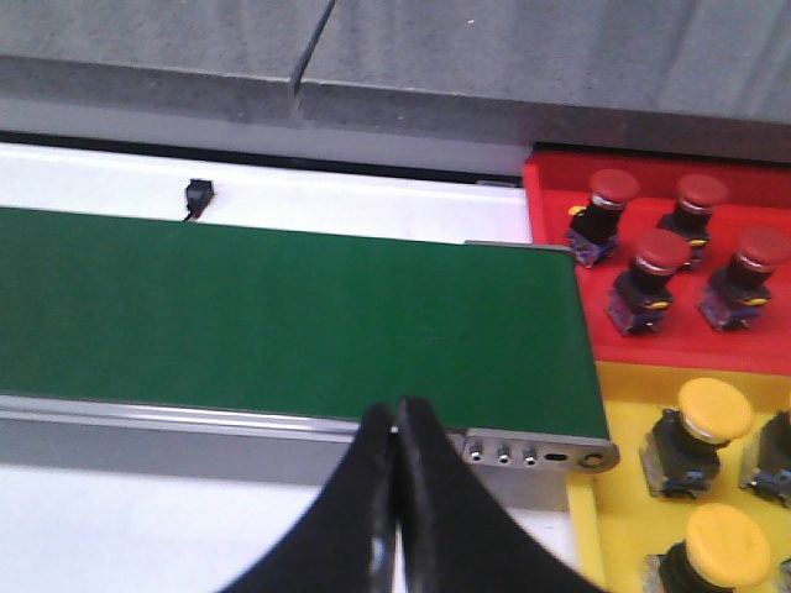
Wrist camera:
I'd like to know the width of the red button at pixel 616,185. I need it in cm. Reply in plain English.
A gripper closing on the red button at pixel 616,185 needs an opening of about 3.7 cm.
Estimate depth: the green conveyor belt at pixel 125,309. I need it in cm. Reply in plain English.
The camera sees the green conveyor belt at pixel 125,309 at a depth of 36.7 cm.
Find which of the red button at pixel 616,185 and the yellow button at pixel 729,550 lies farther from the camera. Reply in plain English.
As for the red button at pixel 616,185 and the yellow button at pixel 729,550, the farther away is the red button.
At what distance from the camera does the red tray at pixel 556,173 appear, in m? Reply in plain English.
Along the camera's viewing axis, the red tray at pixel 556,173 is 0.579 m out.
